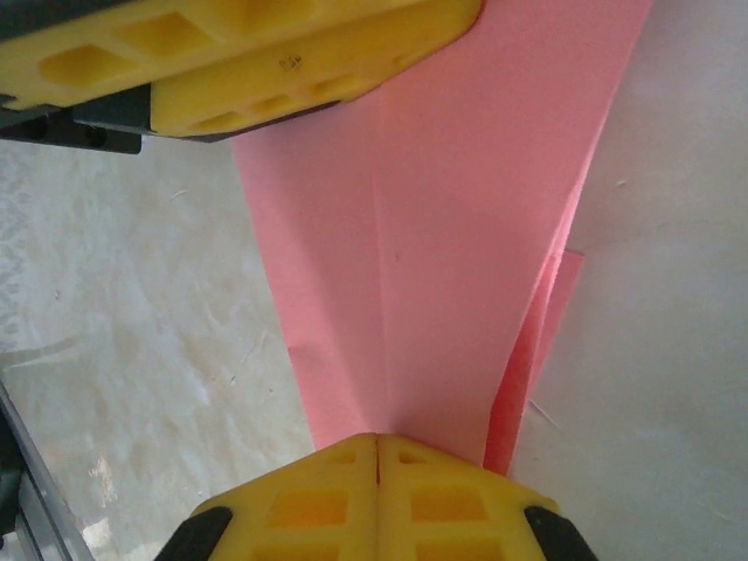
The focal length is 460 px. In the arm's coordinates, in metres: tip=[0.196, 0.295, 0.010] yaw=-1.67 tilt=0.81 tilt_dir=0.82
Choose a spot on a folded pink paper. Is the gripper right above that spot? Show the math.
Folded pink paper: pixel (468, 210)
Spot straight below the gripper: (388, 454)
Offset right in the image ≈ 0.019 m
Offset up in the image ≈ 0.049 m
Image right, in the arm's axes = (cos(yaw), sin(yaw)) = (cos(-1.67), sin(-1.67)) = (-0.099, -0.995)
Image up, in the arm's axes = (-sin(yaw), cos(yaw)) = (0.995, -0.099)
Move = offset right · image right + offset up · image up = 0.019 · (-0.099, -0.995) + 0.049 · (0.995, -0.099) = (0.047, -0.024) m
Goal = tip + move = (0.196, 0.295) + (0.047, -0.024) = (0.243, 0.271) m
Length of the move = √(0.047² + (-0.024)²) = 0.053 m
Lined up (within 0.02 m)? 0.053 ≥ 0.02, so no
